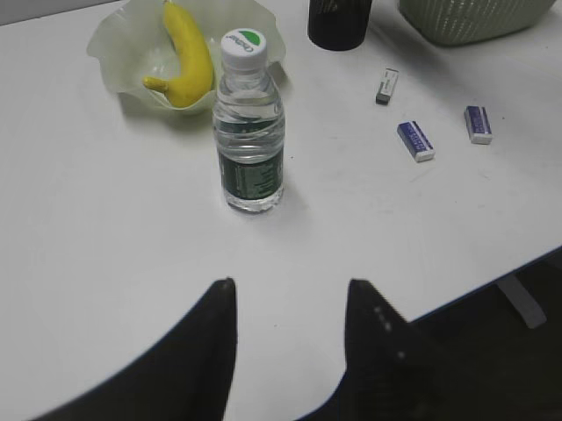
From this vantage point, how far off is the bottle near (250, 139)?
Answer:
32.5 cm
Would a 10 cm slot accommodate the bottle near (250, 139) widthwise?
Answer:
Yes
